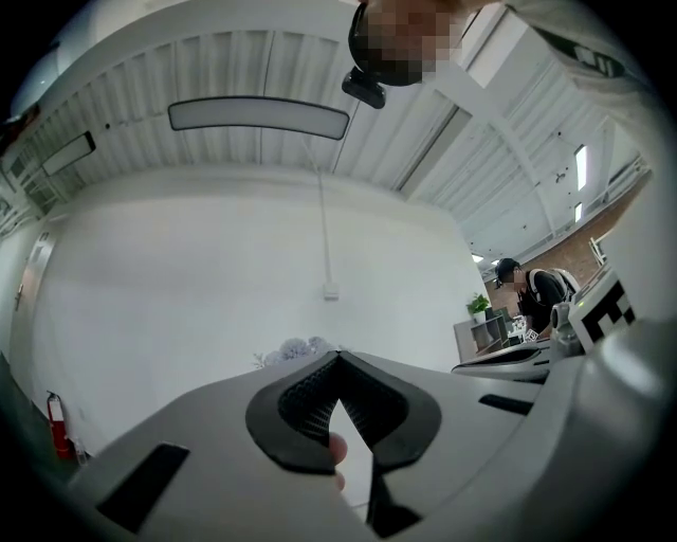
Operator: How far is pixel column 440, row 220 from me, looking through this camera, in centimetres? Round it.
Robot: 171 centimetres
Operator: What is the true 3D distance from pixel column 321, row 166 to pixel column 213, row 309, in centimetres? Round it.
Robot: 149 centimetres
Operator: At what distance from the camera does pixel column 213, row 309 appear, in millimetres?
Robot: 682 millimetres
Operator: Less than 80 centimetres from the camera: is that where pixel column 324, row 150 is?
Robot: nope
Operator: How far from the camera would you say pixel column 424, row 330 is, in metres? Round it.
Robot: 1.02 metres
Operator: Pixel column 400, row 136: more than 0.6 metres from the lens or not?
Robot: yep
